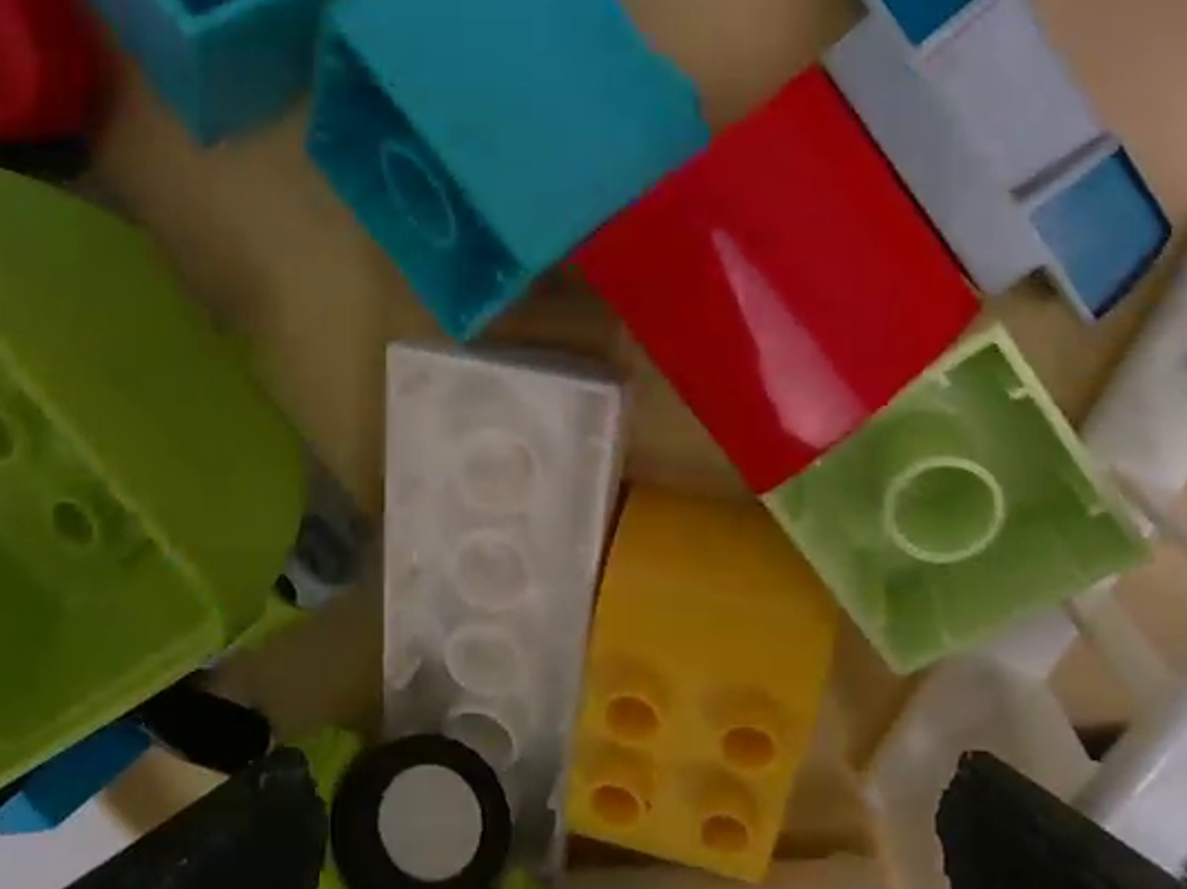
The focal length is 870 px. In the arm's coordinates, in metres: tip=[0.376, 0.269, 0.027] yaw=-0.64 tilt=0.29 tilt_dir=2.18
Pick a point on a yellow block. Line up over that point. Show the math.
Yellow block: pixel (706, 677)
Going straight down, the gripper lands at: (679, 670)
Offset right in the picture ≈ 0.004 m
Offset up in the picture ≈ -0.001 m
Picture right, in the arm's axes = (cos(yaw), sin(yaw)) = (cos(-0.64), sin(-0.64)) = (0.802, -0.597)
Picture up, in the arm's axes = (-sin(yaw), cos(yaw)) = (0.597, 0.802)
Move = offset right * picture right + offset up * picture up = 0.004 * (0.802, -0.597) + (-0.001) * (0.597, 0.802) = (0.003, -0.003) m
New position = tip + move = (0.376, 0.269) + (0.003, -0.003) = (0.379, 0.266) m
Distance to move = sqrt(0.003^2 + (-0.003)^2) = 0.004 m
Lined up before the move (within 0.02 m)? 0.004 < 0.02, so yes
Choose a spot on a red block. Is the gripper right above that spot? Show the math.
Red block: pixel (782, 276)
Going straight down, the gripper lands at: (679, 670)
Offset right in the picture ≈ 0.012 m
Offset up in the picture ≈ 0.054 m
Picture right, in the arm's axes = (cos(yaw), sin(yaw)) = (cos(-0.64), sin(-0.64)) = (0.802, -0.597)
Picture up, in the arm's axes = (-sin(yaw), cos(yaw)) = (0.597, 0.802)
Move = offset right * picture right + offset up * picture up = 0.012 * (0.802, -0.597) + 0.054 * (0.597, 0.802) = (0.042, 0.036) m
New position = tip + move = (0.376, 0.269) + (0.042, 0.036) = (0.418, 0.305) m
Distance to move = sqrt(0.042^2 + 0.036^2) = 0.055 m
Lined up (within 0.02 m)? 0.055 >= 0.02, so no
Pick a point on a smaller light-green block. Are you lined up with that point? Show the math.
Smaller light-green block: pixel (959, 497)
Going straight down, the gripper lands at: (679, 670)
Offset right in the picture ≈ 0.033 m
Offset up in the picture ≈ 0.028 m
Picture right, in the arm's axes = (cos(yaw), sin(yaw)) = (cos(-0.64), sin(-0.64)) = (0.802, -0.597)
Picture up, in the arm's axes = (-sin(yaw), cos(yaw)) = (0.597, 0.802)
Move = offset right * picture right + offset up * picture up = 0.033 * (0.802, -0.597) + 0.028 * (0.597, 0.802) = (0.043, 0.003) m
New position = tip + move = (0.376, 0.269) + (0.043, 0.003) = (0.419, 0.272) m
Distance to move = sqrt(0.043^2 + 0.003^2) = 0.043 m
Lined up (within 0.02 m)? 0.043 >= 0.02, so no
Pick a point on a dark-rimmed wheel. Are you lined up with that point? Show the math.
Dark-rimmed wheel: pixel (418, 832)
Going straight down, the gripper lands at: (679, 670)
Offset right in the picture ≈ -0.036 m
Offset up in the picture ≈ -0.027 m
Picture right, in the arm's axes = (cos(yaw), sin(yaw)) = (cos(-0.64), sin(-0.64)) = (0.802, -0.597)
Picture up, in the arm's axes = (-sin(yaw), cos(yaw)) = (0.597, 0.802)
Move = offset right * picture right + offset up * picture up = -0.036 * (0.802, -0.597) + (-0.027) * (0.597, 0.802) = (-0.045, 0.000) m
New position = tip + move = (0.376, 0.269) + (-0.045, 0.000) = (0.331, 0.269) m
Distance to move = sqrt((-0.045)^2 + 0.000^2) = 0.045 m
Lined up (within 0.02 m)? 0.045 >= 0.02, so no
